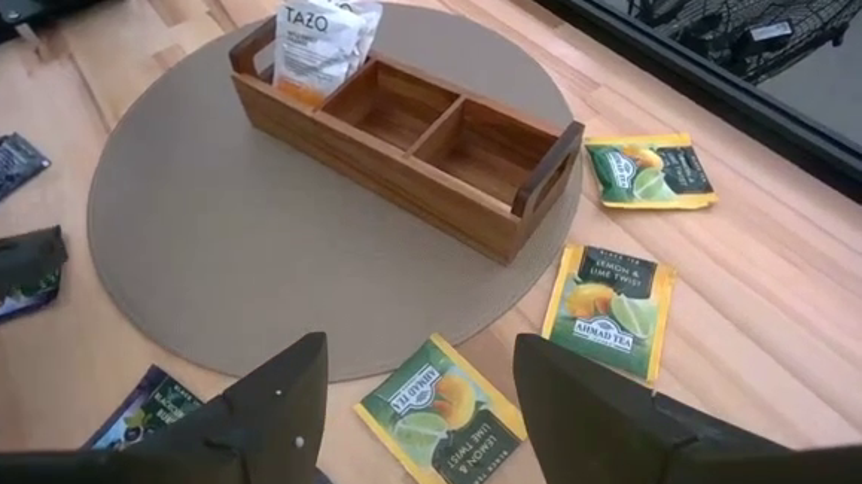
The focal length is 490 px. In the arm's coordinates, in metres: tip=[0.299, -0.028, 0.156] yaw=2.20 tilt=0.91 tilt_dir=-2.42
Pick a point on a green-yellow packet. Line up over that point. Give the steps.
Green-yellow packet: pixel (441, 417)
Spot straight below the gripper: (440, 472)
Error right in the picture ≈ 0.002 m
Error up in the picture ≈ 0.028 m
Picture right, in the arm's axes = (cos(yaw), sin(yaw)) = (cos(2.20), sin(2.20)) = (-0.589, 0.808)
Picture up, in the arm's axes = (-sin(yaw), cos(yaw)) = (-0.808, -0.589)
Move = error right * picture right + error up * picture up = 0.002 * (-0.589, 0.808) + 0.028 * (-0.808, -0.589) = (-0.024, -0.015) m
New position = tip + move = (0.299, -0.028) + (-0.024, -0.015) = (0.275, -0.043) m
Length of the move = sqrt((-0.024)^2 + (-0.015)^2) = 0.028 m
Lined up to begin with (within 0.02 m)? 0.028 >= 0.02, so no
